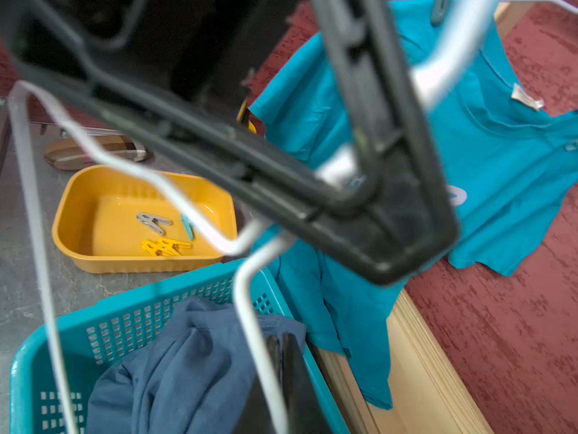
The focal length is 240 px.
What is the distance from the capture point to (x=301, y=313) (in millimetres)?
419

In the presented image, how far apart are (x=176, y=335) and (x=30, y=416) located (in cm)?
11.1

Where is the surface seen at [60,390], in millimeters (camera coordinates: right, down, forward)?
(-218, 154, 224)

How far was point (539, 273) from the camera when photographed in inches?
16.30

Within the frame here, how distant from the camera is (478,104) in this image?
28.9 centimetres

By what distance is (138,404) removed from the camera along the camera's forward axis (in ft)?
0.63

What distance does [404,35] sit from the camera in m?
0.26

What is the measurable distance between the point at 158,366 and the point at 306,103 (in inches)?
12.09

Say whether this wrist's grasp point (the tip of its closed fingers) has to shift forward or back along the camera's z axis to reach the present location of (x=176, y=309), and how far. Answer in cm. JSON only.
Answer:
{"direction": "forward", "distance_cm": 16.8}

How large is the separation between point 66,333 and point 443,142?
18.72 inches

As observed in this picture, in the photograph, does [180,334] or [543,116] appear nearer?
[180,334]

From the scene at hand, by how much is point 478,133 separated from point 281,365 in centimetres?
36.8

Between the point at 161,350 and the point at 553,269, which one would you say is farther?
the point at 553,269

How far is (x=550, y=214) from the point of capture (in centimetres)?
38.3

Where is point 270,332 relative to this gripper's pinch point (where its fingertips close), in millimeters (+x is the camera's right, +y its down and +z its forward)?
(-21, 89, 219)

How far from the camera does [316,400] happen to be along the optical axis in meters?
0.07

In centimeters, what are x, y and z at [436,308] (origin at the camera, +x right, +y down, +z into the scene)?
(32.0, 18.6, 55.1)

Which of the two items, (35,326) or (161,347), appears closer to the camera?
(161,347)

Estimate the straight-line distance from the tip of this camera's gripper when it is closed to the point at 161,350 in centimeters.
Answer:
18.2

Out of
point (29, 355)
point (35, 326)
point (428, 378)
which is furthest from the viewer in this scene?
point (428, 378)

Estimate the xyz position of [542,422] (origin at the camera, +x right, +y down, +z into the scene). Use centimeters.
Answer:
(41.6, 31.4, 42.7)

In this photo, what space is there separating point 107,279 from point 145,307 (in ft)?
0.42

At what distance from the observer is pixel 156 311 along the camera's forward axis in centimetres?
28.8

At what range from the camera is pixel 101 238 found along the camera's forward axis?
373mm

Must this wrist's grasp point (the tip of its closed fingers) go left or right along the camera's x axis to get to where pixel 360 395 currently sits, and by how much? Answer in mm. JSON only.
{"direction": "right", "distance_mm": 108}

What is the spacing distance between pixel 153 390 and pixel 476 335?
565 mm

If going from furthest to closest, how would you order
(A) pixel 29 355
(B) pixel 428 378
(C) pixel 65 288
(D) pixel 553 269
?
(B) pixel 428 378 > (D) pixel 553 269 > (C) pixel 65 288 > (A) pixel 29 355
